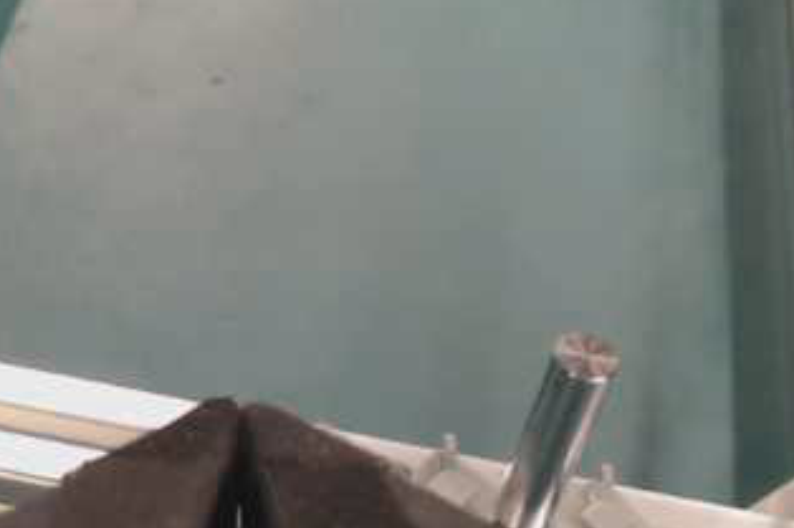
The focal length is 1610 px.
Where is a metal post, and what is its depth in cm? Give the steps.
Position in the image: (580, 372)
Opposite edges: (526, 422), (584, 445)
Apparent size = sqrt((584 - 526)**2 + (445 - 422)**2) = 62 px
True size ~ 1.2 cm
Depth = focal length * true size / apparent size = 1610 * 1.2 / 62 = 31.2 cm
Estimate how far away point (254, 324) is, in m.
0.402
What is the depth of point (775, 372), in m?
0.406
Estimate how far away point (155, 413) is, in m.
0.350
